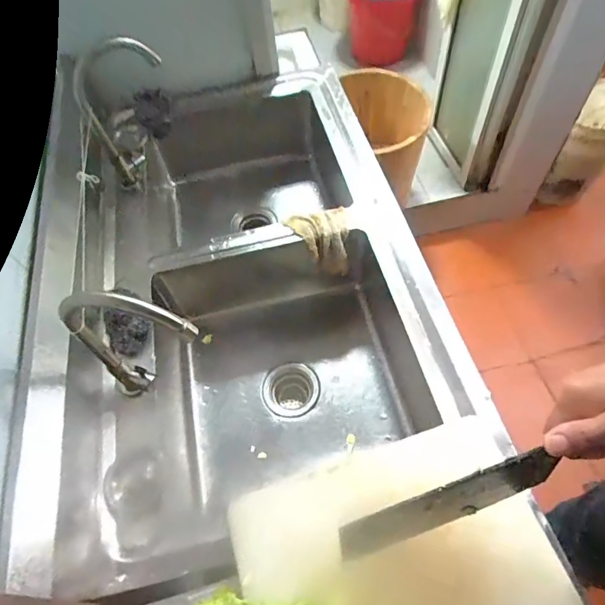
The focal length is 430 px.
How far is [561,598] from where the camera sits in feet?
1.563

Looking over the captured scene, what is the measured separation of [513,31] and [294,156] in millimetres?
749

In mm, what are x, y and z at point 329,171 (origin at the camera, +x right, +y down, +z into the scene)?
(63, -303, 1003)

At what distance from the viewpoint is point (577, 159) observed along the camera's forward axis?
1444mm

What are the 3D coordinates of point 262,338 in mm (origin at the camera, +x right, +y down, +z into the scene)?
(-84, 76, 906)

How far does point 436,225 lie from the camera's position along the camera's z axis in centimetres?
155.6

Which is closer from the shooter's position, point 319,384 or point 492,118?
point 319,384

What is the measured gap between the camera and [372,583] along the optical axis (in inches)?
20.00

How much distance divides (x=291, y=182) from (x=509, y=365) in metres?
0.902

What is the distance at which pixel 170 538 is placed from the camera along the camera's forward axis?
1.855 feet

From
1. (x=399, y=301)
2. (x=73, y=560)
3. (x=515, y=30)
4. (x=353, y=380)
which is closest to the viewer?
(x=73, y=560)

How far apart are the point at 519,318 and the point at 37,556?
137.4 centimetres

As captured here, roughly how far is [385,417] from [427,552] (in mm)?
281

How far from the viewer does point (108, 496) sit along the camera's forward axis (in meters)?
0.566

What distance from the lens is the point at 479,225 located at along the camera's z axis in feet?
5.175

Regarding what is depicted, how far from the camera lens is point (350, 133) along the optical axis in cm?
85.6

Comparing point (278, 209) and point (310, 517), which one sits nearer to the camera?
point (310, 517)

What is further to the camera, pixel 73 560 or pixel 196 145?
pixel 196 145

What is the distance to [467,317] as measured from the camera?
142.2 centimetres

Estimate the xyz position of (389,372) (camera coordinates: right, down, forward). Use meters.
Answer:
(0.166, 0.133, 0.820)

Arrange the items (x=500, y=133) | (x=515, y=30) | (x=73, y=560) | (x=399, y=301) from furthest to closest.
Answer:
(x=500, y=133), (x=515, y=30), (x=399, y=301), (x=73, y=560)

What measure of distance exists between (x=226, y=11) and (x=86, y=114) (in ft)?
1.226

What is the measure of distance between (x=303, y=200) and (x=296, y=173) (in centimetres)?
6.5
